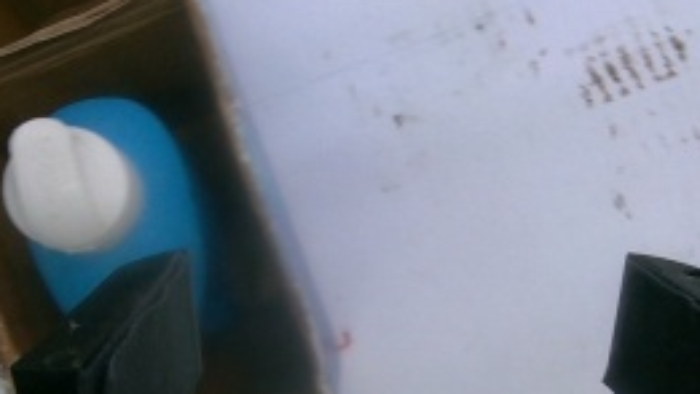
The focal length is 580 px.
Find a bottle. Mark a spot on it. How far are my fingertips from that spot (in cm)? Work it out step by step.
Where the fingertips would meet: pixel (398, 304), depth: about 11.4 cm
Bottle: pixel (108, 207), depth: about 15.2 cm
Forward = object depth - fingertip depth = 15.2 - 11.4 = 3.8 cm
Right of the fingertips: about -7.3 cm
Down from the fingertips: about -2.3 cm
Straight-line distance = sqrt(forward^2 + right^2 + down^2) = sqrt(3.8^2 + (-7.3)^2 + (-2.3)^2) = 8.5 cm
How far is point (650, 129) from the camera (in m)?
0.357
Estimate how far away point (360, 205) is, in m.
0.349
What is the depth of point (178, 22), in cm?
20.9
